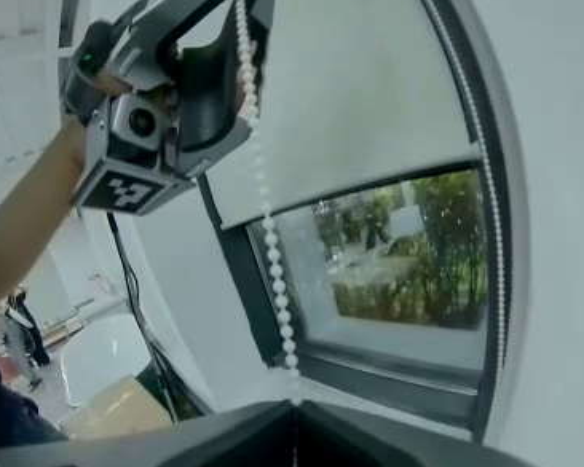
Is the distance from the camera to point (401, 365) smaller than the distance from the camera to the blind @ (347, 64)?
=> No.
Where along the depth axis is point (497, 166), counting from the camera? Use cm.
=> Looks like 25.2 cm.
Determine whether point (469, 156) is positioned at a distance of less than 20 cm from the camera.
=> No.
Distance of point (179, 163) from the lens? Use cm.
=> Around 15.9 cm.
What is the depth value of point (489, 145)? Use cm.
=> Estimated at 25.4 cm.
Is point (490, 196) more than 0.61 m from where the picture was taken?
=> No.
